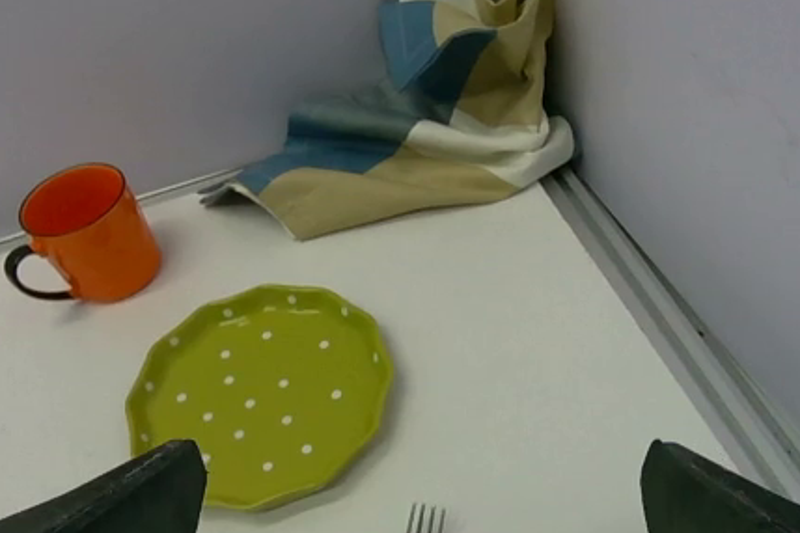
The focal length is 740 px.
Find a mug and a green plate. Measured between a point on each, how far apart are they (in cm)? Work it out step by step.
Mug: at (107, 239), depth ≈ 58.5 cm
Green plate: at (276, 375), depth ≈ 54.4 cm
Difference across the image ≈ 18.0 cm
Depth difference = 58.5 - 54.4 = 4.1 cm
Straight-line distance = sqrt(difference across the image^2 + depth difference^2) = sqrt(18.0^2 + 4.1^2) = 18.5 cm
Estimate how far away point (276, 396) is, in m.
0.533
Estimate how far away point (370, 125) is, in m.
0.663
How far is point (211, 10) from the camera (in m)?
0.618
